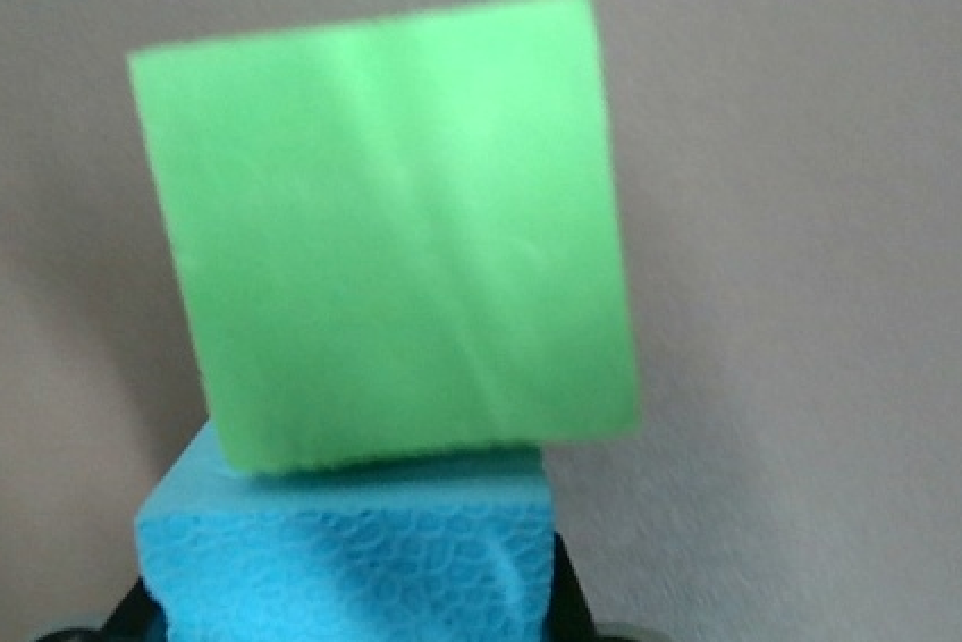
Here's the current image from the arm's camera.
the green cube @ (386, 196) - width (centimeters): 5.9
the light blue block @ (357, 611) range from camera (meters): 0.123
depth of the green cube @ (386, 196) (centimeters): 11.6
